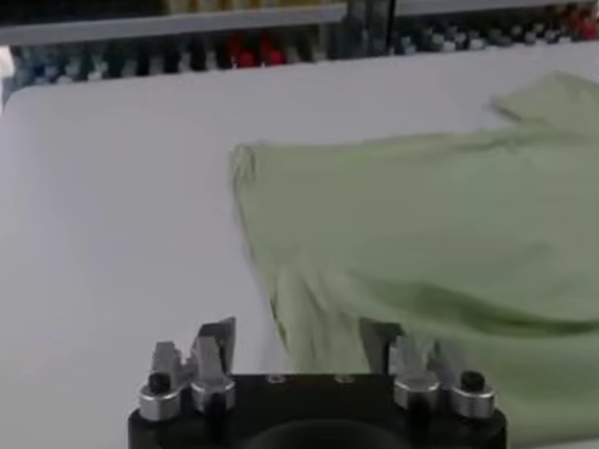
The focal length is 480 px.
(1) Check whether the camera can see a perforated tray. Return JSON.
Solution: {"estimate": false}
(2) how far apart point <586, 168> and point <5, 376>
I need it in inches. Return JSON.
Solution: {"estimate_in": 21.3}
(3) Tell me the distance between point <29, 299> and the table near <72, 220>. I need it in inches. Return JSON.
Solution: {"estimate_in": 3.6}
(4) How far is point <323, 234> from me, looking through this camera (inches)? Return JSON.
Solution: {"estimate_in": 15.8}
